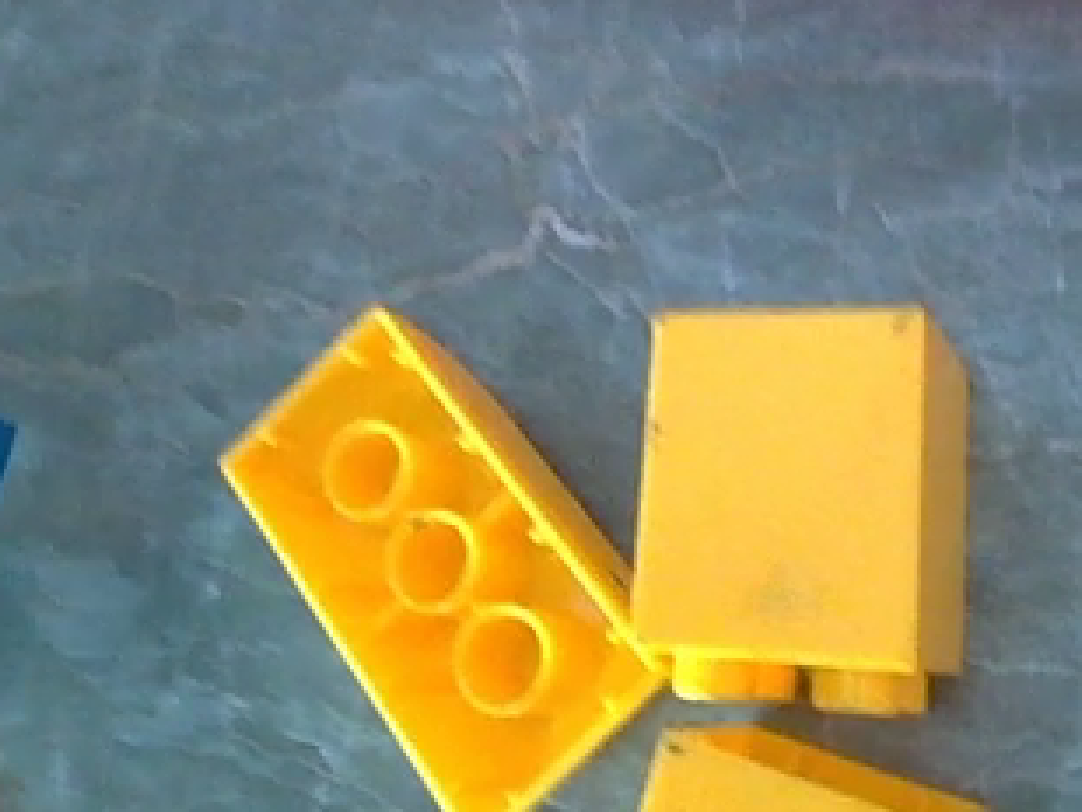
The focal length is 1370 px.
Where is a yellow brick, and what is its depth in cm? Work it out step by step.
Position in the image: (807, 428)
Edges: (800, 313), (800, 666)
Size in pixels = 666 - 313 = 353 px
True size ≈ 3.8 cm
Depth = focal length × true size / size in pixels = 1370 × 3.8 / 353 = 14.7 cm
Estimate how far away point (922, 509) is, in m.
0.145
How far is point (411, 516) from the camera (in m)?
0.177
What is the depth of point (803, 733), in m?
0.171
